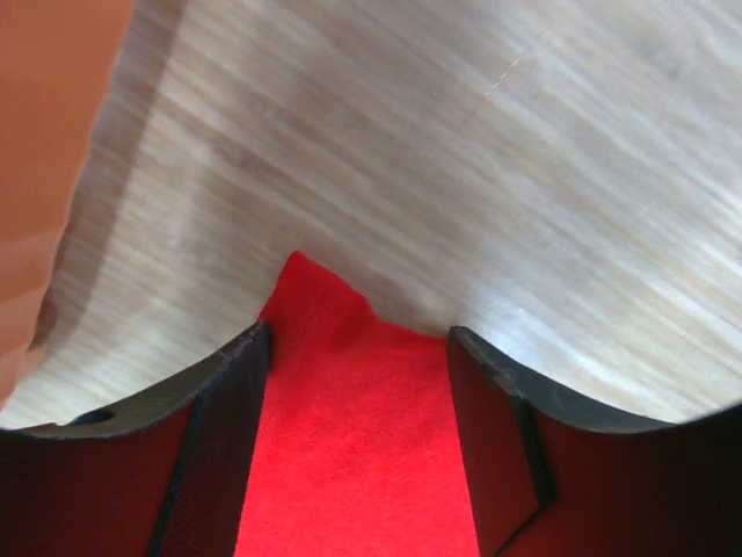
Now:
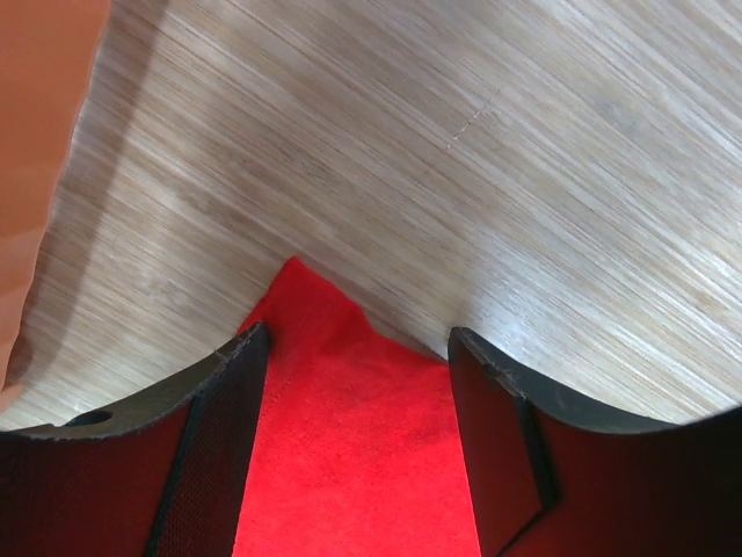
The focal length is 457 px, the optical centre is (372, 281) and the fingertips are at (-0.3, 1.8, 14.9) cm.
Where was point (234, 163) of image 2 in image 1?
[269, 113]
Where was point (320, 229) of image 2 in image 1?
[356, 182]
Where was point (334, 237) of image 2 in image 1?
[370, 190]
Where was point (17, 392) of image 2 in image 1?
[38, 361]
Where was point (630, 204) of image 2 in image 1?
[672, 152]
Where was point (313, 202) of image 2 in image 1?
[349, 154]
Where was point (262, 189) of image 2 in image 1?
[297, 141]
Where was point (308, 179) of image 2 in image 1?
[345, 129]
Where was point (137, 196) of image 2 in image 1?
[168, 150]
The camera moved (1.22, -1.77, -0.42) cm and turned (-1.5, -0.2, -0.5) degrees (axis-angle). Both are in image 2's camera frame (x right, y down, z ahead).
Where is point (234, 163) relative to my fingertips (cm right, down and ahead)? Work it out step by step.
Same point in image 1: (269, 113)
Lens distortion: small
Without the rotation = (269, 113) rotated by (1.5, 0.2, 0.5) degrees = (271, 99)
Parallax in y = 99 - 163 = -64 px
Pixels from centre = 99 - 281 = -182 px
Depth = (focal length * move down - pixels from centre * move ahead) / parallax = (457 * (-1.77) - (-182) * (-0.42)) / (-64) = (-808.89 - 76.44) / (-64) = -885.33 / (-64) = 13.8 cm
Right of the camera = (x - centre x) * depth / focal length = (234 - 372) * 13.8 / 457 = -4.2 cm
Down from the camera = (y - centre y) * depth / focal length = (163 - 281) * 13.8 / 457 = -3.6 cm
Offset = (right, down, depth) - fingertips = (-4.2, -3.6, 13.8) - (-0.3, 1.8, 14.9) = (-3.9, -5.4, -1.1) cm
Between the fingers? no
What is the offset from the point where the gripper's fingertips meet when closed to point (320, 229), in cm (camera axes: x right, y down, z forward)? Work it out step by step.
Same point in image 1: (356, 182)
Lens distortion: small
Without the rotation = (356, 182) rotated by (1.5, 0.2, 0.5) degrees = (358, 169)
Parallax in y = 169 - 229 = -60 px
Pixels from centre = 169 - 281 = -112 px
Depth = (focal length * move down - pixels from centre * move ahead) / parallax = (457 * (-1.77) - (-112) * (-0.42)) / (-60) = (-808.89 - 47.04) / (-60) = -855.93 / (-60) = 14.3 cm
Right of the camera = (x - centre x) * depth / focal length = (320 - 372) * 14.3 / 457 = -1.6 cm
Down from the camera = (y - centre y) * depth / focal length = (229 - 281) * 14.3 / 457 = -1.6 cm
Offset = (right, down, depth) - fingertips = (-1.6, -1.6, 14.3) - (-0.3, 1.8, 14.9) = (-1.3, -3.4, -0.6) cm
Between the fingers? no
